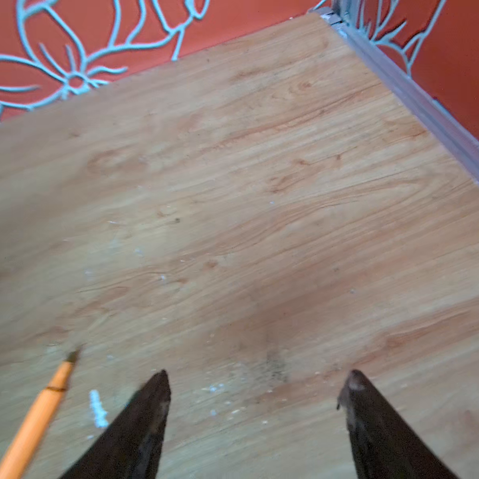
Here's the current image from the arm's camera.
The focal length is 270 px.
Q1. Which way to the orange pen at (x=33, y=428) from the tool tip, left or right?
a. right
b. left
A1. b

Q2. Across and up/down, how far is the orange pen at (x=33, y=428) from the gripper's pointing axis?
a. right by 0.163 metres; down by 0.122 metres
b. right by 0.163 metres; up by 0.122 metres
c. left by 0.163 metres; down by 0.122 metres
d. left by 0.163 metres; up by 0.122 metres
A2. c

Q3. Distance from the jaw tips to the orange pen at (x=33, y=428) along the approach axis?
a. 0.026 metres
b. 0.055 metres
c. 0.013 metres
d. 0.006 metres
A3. b

